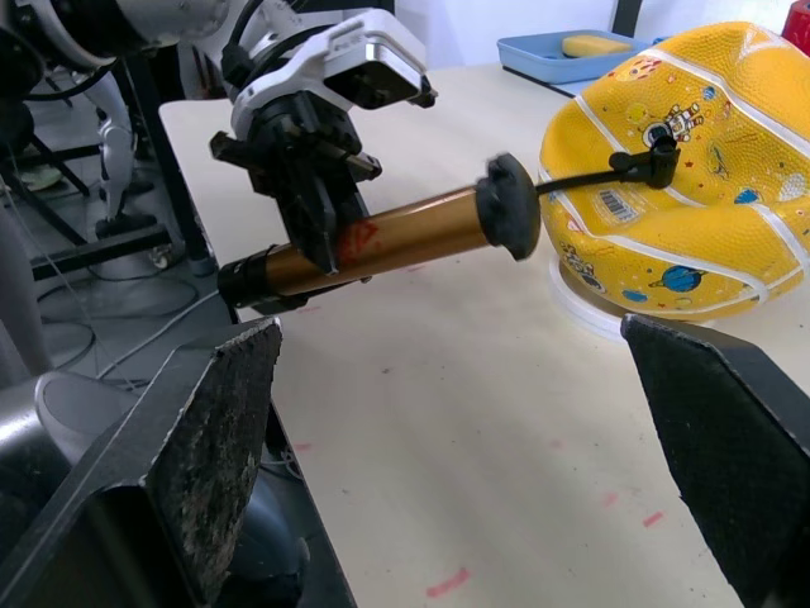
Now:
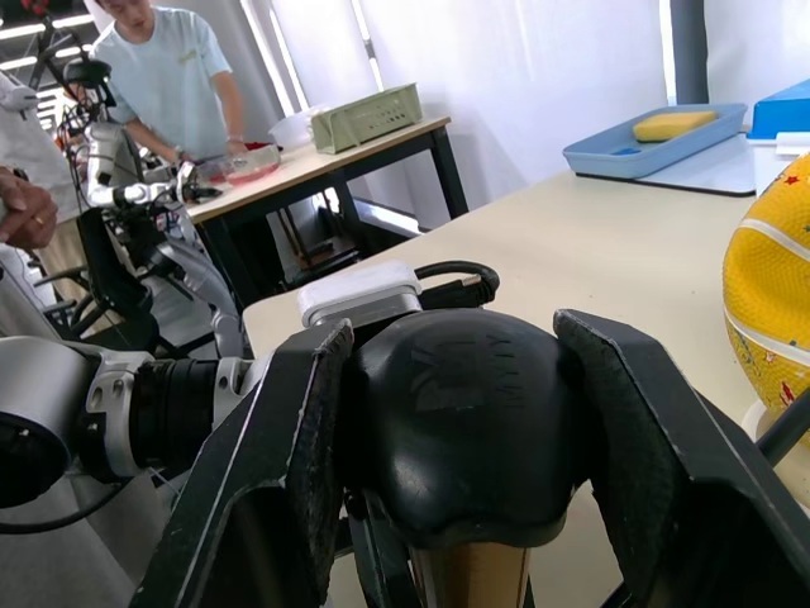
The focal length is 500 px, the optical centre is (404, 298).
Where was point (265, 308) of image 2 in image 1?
[182, 108]
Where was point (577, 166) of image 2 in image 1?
[506, 59]
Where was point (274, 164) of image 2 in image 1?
out of view
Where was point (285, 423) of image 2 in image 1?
on the gripper
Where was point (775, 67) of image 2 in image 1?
[689, 24]
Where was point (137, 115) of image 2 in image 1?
out of view
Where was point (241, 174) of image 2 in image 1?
out of view
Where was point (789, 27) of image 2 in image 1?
out of view
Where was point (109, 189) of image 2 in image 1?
out of view
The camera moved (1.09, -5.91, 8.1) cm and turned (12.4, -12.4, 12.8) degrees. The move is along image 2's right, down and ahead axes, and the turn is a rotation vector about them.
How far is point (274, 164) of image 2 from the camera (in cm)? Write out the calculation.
Same point in image 1: out of view, so can't triangulate
Depth ≈ 154.7 cm
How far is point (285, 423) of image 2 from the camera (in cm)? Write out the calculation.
Same point in image 1: it moves with the camera, so can't triangulate
Depth ≈ 6.5 cm
